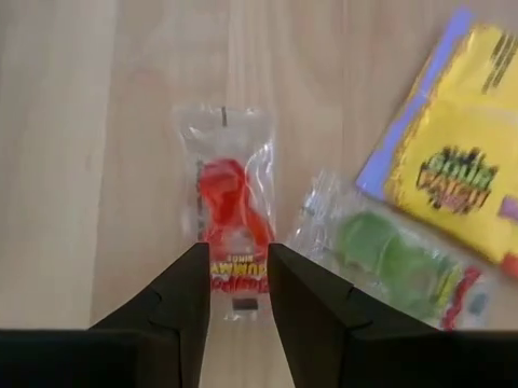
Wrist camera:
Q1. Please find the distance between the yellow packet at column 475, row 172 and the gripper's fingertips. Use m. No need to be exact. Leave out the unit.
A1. 0.09

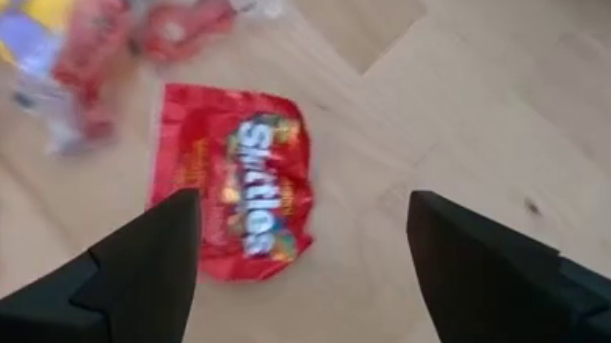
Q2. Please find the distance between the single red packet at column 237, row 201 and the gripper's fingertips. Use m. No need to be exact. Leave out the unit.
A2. 0.09

